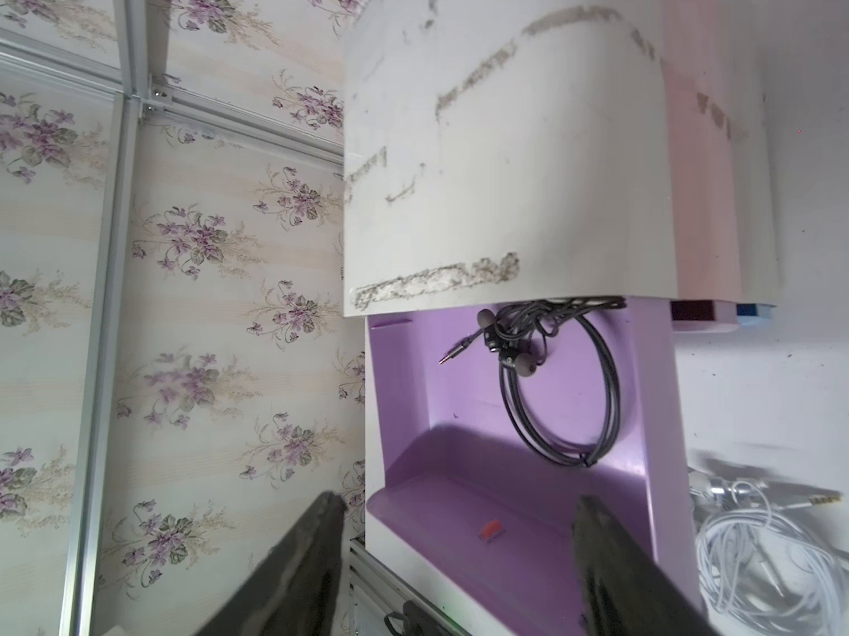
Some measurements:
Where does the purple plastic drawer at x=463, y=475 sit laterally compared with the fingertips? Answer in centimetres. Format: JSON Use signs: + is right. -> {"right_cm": 0.8}
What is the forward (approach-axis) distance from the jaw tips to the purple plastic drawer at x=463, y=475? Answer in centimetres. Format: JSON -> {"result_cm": 12.2}
